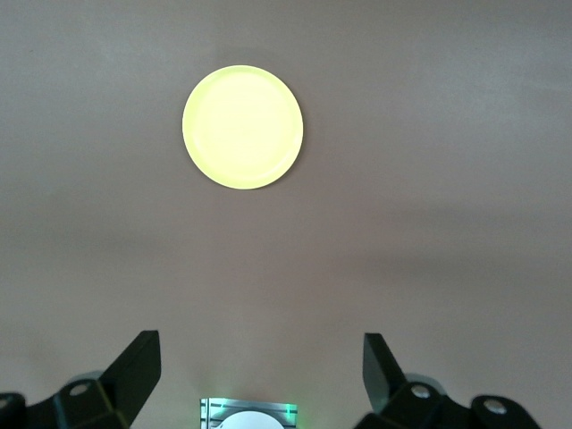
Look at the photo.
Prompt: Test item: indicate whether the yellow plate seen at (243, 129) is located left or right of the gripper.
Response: left

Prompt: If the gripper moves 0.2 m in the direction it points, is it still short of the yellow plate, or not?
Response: yes

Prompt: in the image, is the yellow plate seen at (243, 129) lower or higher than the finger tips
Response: higher

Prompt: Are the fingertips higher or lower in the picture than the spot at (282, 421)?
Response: higher

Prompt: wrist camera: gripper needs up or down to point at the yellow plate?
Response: up

